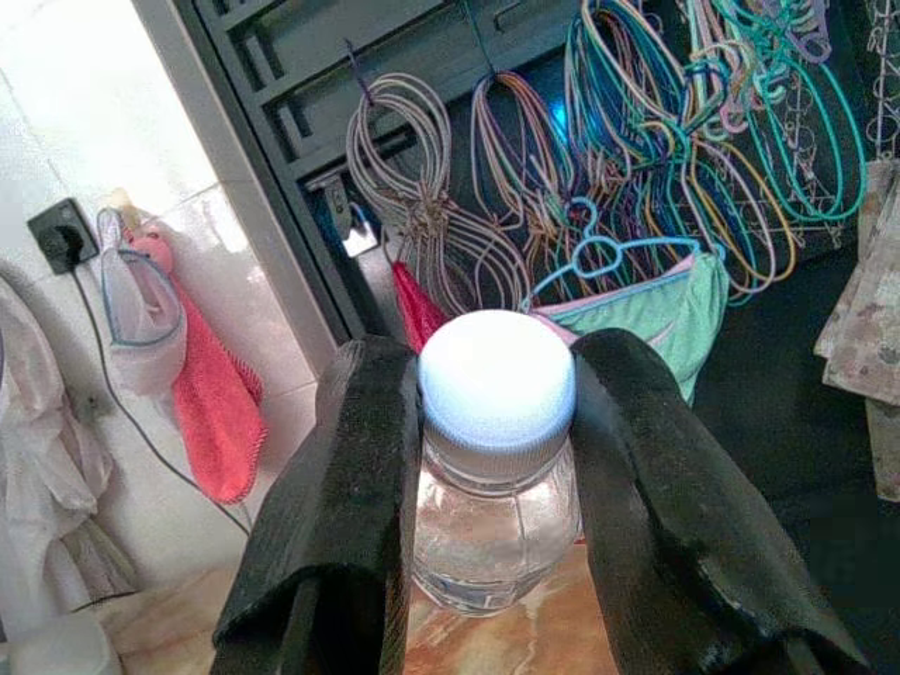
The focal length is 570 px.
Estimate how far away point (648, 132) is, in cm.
67.3
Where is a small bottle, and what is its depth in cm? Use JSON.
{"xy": [498, 516], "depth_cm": 11.2}
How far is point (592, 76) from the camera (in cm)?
68.9
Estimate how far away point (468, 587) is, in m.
0.125
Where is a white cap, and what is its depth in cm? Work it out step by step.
Position in the image: (495, 369)
Edges: (496, 311), (496, 483)
Size in the image = 483 - 311 = 172 px
Real size ≈ 2.9 cm
Depth = focal length · real size / size in the image = 570 · 2.9 / 172 = 9.6 cm
